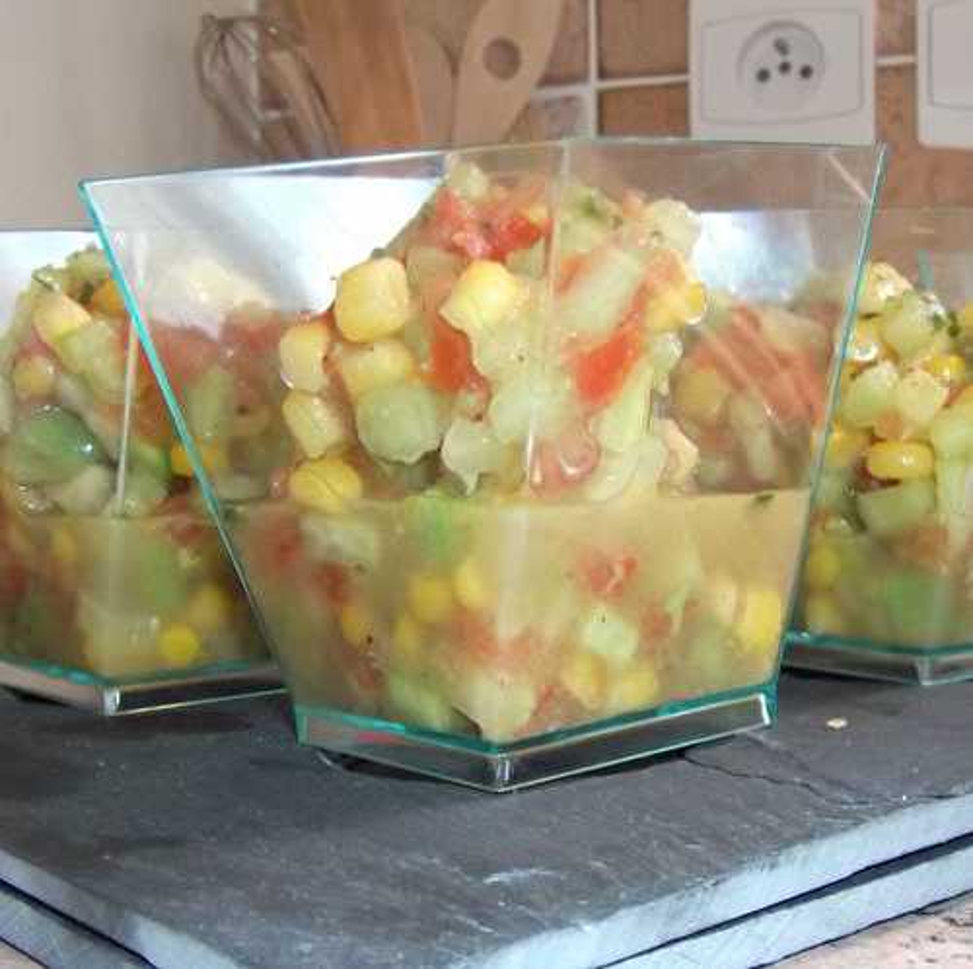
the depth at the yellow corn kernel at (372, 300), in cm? 27.3cm.
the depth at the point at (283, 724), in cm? 31.4cm.
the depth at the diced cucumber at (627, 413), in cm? 27.3cm.
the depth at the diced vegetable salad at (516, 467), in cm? 26.8cm.
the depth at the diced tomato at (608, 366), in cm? 27.2cm.
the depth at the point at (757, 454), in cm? 29.5cm.
